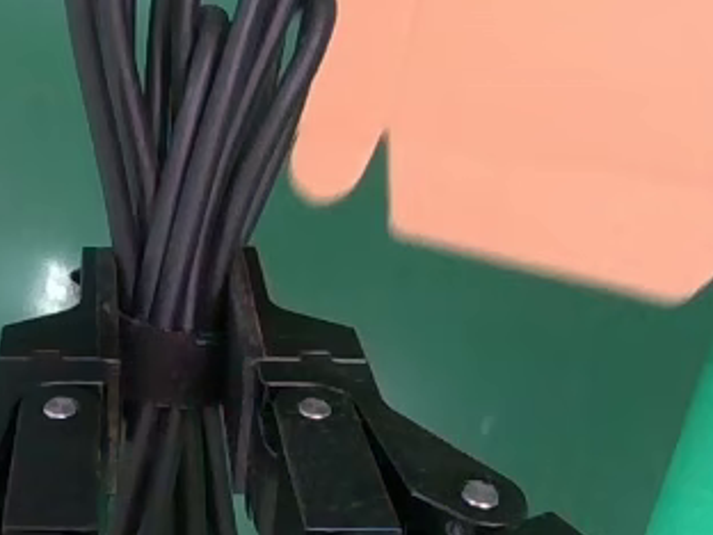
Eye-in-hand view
1. Of the spot at pixel (588, 444) and the coil at (199, 24), which has the smaller depth? Answer in a sentence.
Of the two, the spot at pixel (588, 444) and the coil at (199, 24), the one nearest the camera is the coil at (199, 24).
2. Tell me if the spot at pixel (133, 245) is beyond 8.6 cm from the camera.
Yep.
3. Estimate the distance from the camera to the spot at pixel (254, 33). I need it in centimetres. Answer in a sentence.
As far as I can tell, the spot at pixel (254, 33) is 14.7 cm from the camera.
4. In terms of depth, which comes first from the camera: the spot at pixel (330, 184) or the spot at pixel (206, 76)? Answer in a sentence.
Of the spot at pixel (330, 184) and the spot at pixel (206, 76), the camera is closer to the spot at pixel (206, 76).
5. How far off is the spot at pixel (215, 325) from whoever took this picture? I need it in centimetres. Answer in a sentence.
In camera coordinates, the spot at pixel (215, 325) has a depth of 15.4 cm.
6. Say whether the spot at pixel (186, 353) is located less than 6 cm from the camera that shot this.
Nope.
